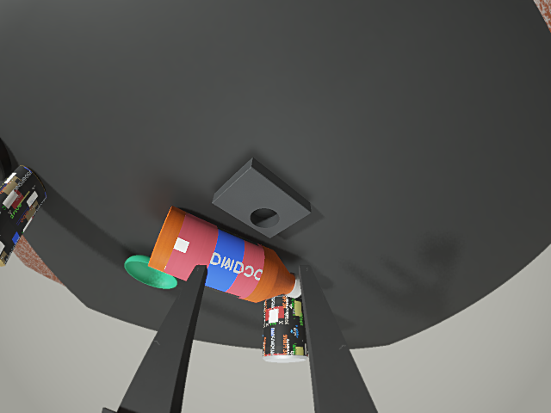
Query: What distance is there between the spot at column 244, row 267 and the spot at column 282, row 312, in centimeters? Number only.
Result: 17.8
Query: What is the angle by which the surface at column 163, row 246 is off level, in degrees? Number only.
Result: 45
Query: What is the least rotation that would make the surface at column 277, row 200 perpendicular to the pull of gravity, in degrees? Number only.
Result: 0
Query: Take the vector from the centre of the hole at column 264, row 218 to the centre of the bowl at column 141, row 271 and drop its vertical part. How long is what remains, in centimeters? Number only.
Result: 21.1
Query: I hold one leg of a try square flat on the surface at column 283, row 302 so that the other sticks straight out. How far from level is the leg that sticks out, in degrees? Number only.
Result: 0
